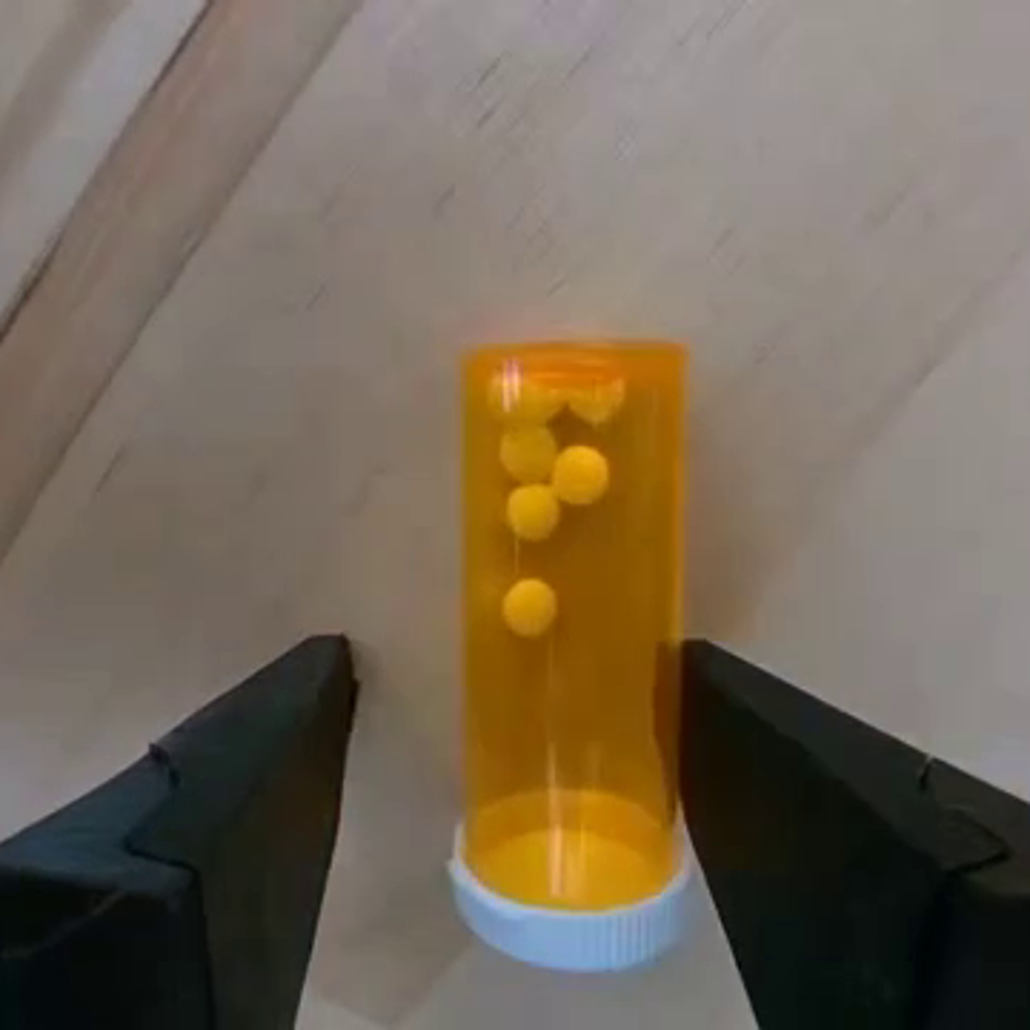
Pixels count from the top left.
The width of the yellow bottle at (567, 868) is two centimetres.
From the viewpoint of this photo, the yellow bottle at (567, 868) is ten centimetres away.
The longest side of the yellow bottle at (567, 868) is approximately six centimetres.
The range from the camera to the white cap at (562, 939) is ten centimetres.
